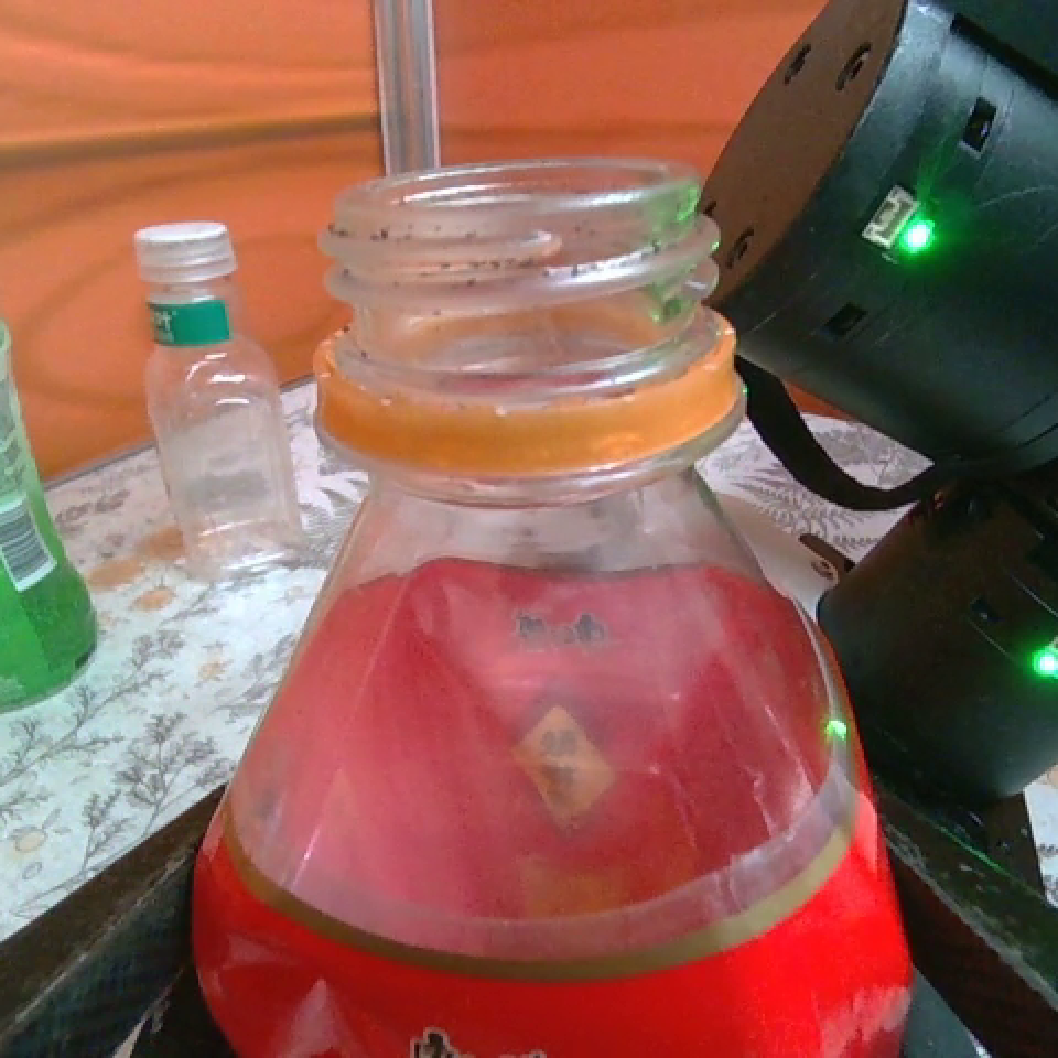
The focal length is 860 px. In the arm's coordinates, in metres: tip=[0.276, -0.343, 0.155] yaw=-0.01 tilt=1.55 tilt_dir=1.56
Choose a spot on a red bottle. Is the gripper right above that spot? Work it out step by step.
Red bottle: pixel (552, 752)
Going straight down, the gripper lands at: (545, 823)
Error right in the image ≈ 0.001 m
Error up in the image ≈ -0.020 m (as if seen from straight overhead; perspective puts the point's pixel above the landing spot)
Image right, in the arm's axes = (cos(yaw), sin(yaw)) = (cos(-0.01), sin(-0.01)) = (1.000, -0.010)
Image up, in the arm's axes = (-sin(yaw), cos(yaw)) = (0.010, 1.000)
Move = error right * image right + error up * image up = 0.001 * (1.000, -0.010) + (-0.020) * (0.010, 1.000) = (0.001, -0.020) m
Target = tip + move = (0.276, -0.343) + (0.001, -0.020) = (0.277, -0.363) m
Length of the move = sqrt(0.001^2 + (-0.020)^2) = 0.02002 m
Lined up (within 0.02 m)? 0.02002 >= 0.02, so no
